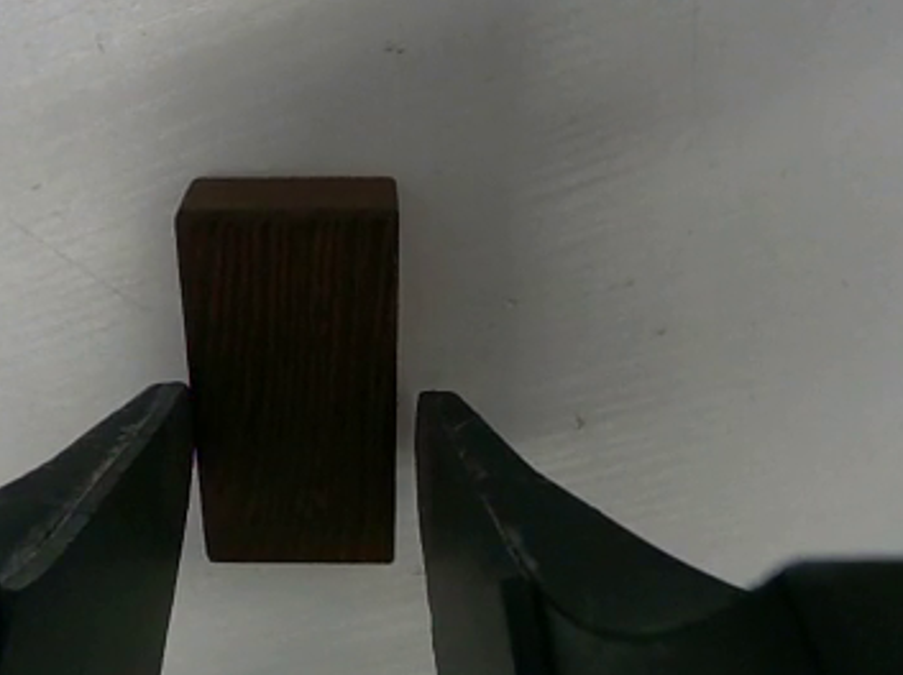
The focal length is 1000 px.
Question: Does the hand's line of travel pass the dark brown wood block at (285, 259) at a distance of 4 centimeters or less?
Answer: yes

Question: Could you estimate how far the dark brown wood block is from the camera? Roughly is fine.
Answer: 13 centimeters

